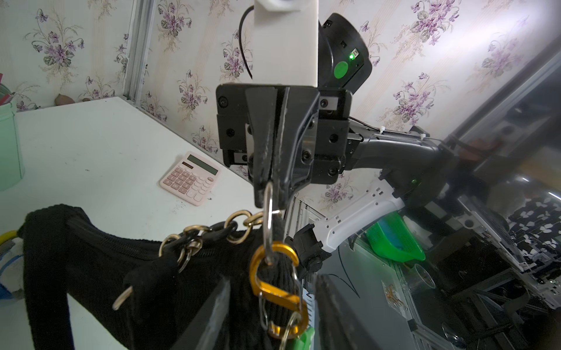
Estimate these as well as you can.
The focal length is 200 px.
Question: Please report the distance between the lens and the pink calculator. Use inches.
Answer: 22.0

Question: Is the pink calculator's width bigger than 10 in? (yes/no)
Answer: no

